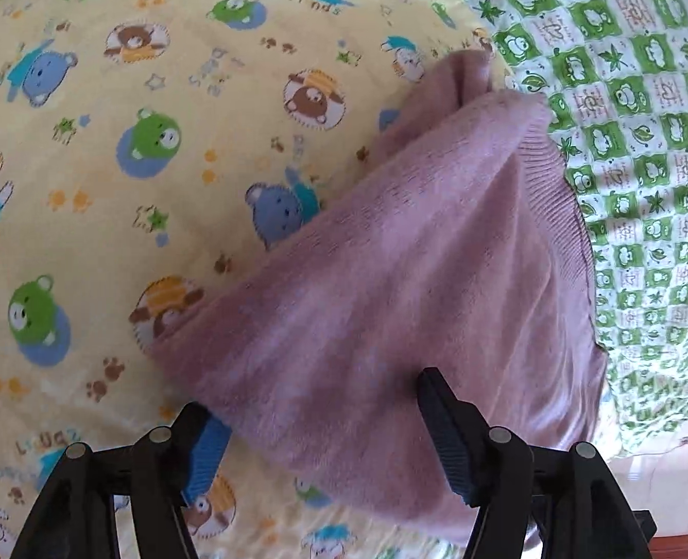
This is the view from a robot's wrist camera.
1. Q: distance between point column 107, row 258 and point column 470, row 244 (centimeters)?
Estimated: 17 cm.
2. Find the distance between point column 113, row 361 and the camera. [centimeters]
Maybe 9 cm.
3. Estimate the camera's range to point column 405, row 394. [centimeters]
It's about 13 cm away.
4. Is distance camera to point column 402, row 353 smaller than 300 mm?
yes
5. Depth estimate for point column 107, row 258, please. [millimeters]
Maybe 93 mm.
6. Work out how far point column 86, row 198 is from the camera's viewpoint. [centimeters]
Approximately 9 cm.
